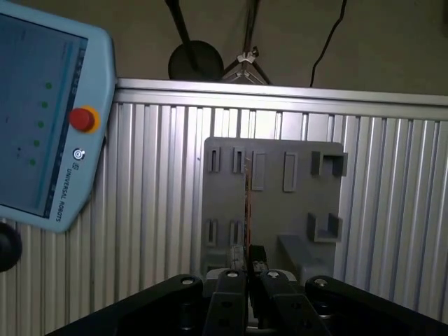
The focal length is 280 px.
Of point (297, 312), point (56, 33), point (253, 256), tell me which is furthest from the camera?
point (56, 33)

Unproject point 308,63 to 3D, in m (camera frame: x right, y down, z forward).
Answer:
(0.377, -0.484, 1.238)

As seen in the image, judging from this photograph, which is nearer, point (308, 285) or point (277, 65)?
point (308, 285)

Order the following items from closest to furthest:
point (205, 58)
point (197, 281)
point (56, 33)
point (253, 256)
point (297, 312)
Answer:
point (297, 312)
point (197, 281)
point (253, 256)
point (56, 33)
point (205, 58)

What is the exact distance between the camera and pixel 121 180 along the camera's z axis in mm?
426

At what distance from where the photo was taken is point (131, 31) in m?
1.247

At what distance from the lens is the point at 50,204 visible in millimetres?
395

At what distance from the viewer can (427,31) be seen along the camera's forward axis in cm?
122.8

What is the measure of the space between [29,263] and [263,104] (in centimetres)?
44.7

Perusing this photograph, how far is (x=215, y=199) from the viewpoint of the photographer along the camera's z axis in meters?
0.418

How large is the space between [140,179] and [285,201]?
8.81 inches

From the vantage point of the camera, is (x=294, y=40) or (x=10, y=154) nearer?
(x=10, y=154)

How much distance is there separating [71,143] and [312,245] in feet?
1.248

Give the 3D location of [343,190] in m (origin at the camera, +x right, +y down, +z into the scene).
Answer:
(0.183, 0.029, 0.421)

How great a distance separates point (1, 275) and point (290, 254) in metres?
0.458

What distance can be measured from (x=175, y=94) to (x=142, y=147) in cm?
9.4

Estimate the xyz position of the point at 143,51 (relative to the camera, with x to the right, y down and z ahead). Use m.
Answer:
(-0.371, -0.545, 1.253)

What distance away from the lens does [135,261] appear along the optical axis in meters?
0.433

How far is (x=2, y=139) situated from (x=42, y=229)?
14.7 centimetres

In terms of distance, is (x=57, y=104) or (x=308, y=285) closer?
(x=308, y=285)

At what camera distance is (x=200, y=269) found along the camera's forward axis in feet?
1.403

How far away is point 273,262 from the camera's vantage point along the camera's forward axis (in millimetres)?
427

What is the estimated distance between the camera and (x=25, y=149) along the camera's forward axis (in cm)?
39.1
